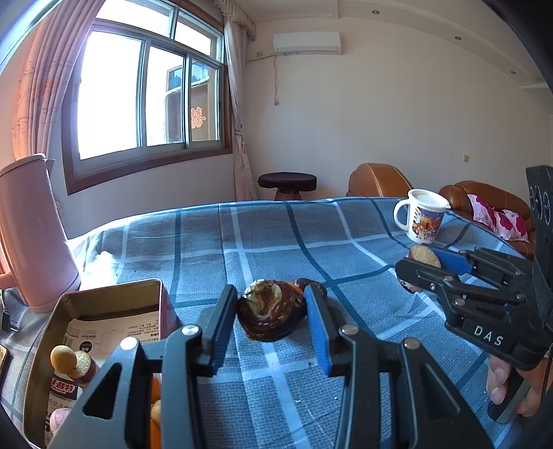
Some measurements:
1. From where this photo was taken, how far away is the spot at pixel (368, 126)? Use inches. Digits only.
77.1
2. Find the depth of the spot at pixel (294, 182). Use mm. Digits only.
1966
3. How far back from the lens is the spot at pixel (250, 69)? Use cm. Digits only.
199.6
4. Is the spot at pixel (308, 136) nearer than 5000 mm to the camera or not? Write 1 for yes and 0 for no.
1
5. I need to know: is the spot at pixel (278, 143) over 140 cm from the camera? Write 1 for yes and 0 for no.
1
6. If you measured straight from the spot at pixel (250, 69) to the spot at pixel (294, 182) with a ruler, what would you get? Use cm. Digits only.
160.8
